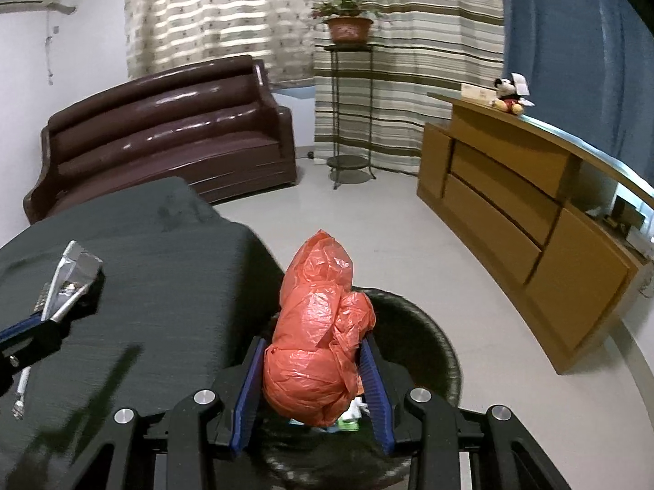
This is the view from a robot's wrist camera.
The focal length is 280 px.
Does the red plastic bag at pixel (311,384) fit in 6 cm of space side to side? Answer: Yes
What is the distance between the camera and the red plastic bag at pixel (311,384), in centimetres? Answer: 9.8
